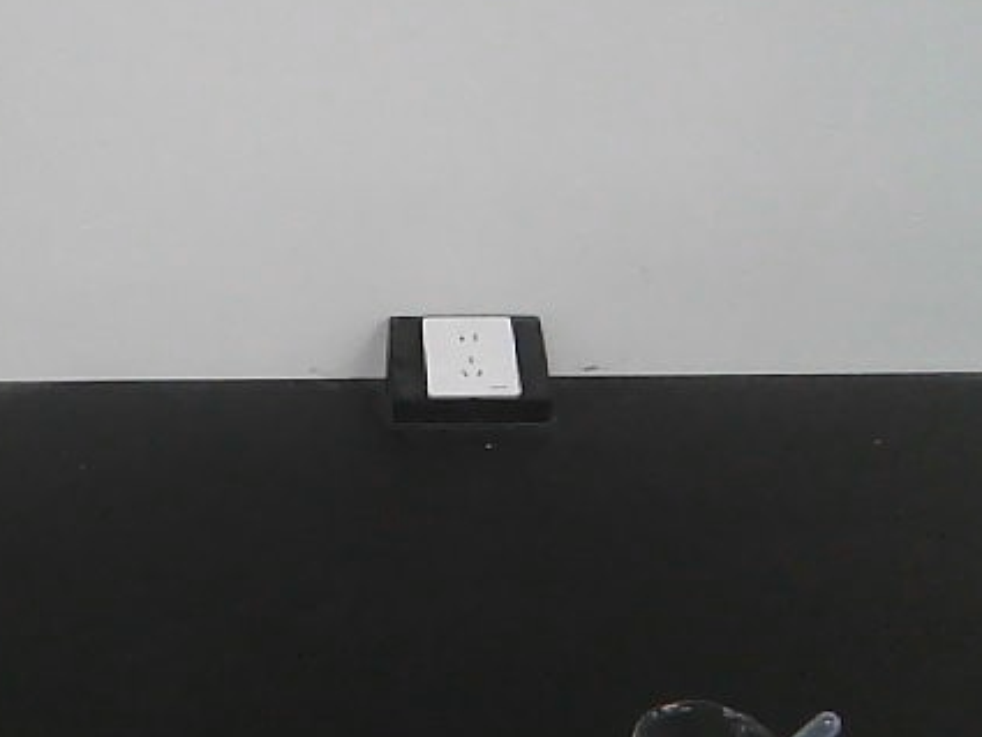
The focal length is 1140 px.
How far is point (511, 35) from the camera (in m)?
0.99
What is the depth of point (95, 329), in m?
1.09
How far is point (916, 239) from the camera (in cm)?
108.2
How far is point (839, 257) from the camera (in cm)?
109.7
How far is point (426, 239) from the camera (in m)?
1.07
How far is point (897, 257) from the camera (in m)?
1.09
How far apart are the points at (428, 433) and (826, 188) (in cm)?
44.0
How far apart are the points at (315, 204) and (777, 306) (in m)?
0.47
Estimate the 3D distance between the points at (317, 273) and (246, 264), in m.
0.07
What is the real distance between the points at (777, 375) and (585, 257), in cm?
24.4
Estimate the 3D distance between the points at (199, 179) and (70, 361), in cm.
22.8
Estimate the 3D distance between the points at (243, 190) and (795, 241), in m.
0.53
